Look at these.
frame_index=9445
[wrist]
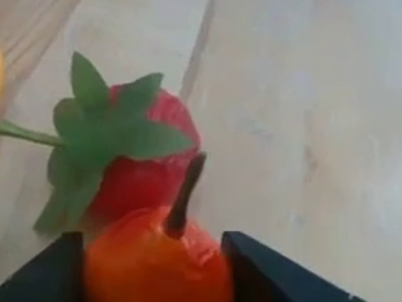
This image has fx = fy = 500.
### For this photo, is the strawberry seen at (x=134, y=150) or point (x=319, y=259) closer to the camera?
the strawberry seen at (x=134, y=150)

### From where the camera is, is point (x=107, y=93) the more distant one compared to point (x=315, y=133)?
no

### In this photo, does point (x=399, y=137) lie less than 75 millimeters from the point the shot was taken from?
no

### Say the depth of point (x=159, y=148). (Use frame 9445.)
100 millimeters

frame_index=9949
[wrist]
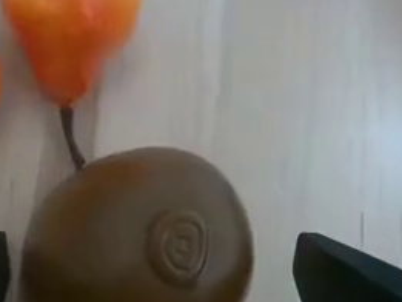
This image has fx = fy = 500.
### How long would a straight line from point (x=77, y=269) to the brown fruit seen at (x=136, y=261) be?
11 millimeters

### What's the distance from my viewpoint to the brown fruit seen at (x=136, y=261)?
88 millimeters

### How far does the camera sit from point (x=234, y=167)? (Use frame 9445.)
148 millimeters

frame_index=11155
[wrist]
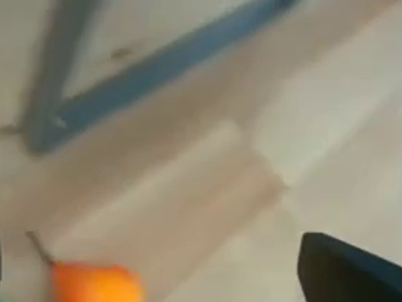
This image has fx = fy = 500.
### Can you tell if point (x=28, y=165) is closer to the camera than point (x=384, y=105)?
yes

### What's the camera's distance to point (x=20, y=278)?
173 millimeters

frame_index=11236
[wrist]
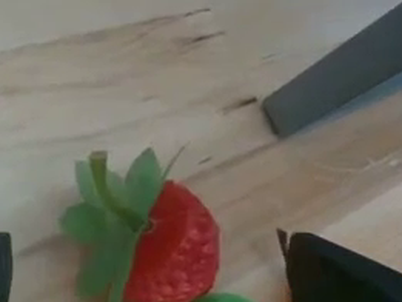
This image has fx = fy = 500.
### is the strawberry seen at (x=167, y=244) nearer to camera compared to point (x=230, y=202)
yes

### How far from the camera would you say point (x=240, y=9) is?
192 millimeters

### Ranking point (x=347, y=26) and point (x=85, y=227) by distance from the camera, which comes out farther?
point (x=347, y=26)

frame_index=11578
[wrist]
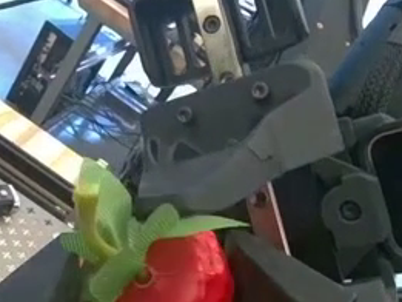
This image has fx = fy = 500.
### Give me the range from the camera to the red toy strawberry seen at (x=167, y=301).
90 millimeters

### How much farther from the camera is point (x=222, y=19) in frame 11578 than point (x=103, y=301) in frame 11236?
47 millimeters

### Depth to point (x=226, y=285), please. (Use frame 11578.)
95 millimeters

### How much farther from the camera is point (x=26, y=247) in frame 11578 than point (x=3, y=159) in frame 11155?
136 millimeters

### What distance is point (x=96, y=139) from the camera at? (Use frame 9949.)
119 millimeters

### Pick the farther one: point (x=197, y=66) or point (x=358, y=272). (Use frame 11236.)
point (x=197, y=66)

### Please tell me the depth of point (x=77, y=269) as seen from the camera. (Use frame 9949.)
87 millimeters

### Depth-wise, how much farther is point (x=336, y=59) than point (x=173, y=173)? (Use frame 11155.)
95 millimeters

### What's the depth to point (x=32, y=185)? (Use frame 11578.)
601 millimeters

